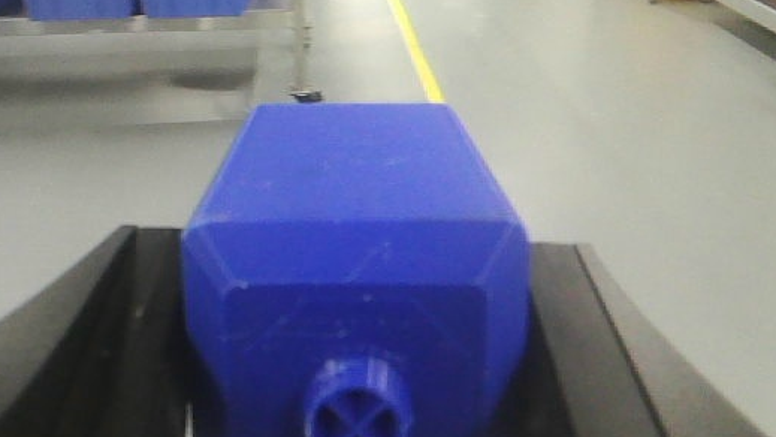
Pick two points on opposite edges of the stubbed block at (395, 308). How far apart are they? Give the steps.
Actual size ≈ 4.4 cm
Endpoints: (186, 308), (528, 308)
Size in pixels = 528 − 186 = 342 px
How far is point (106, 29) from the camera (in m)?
2.222
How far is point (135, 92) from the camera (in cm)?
273.5
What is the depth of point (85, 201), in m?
2.088
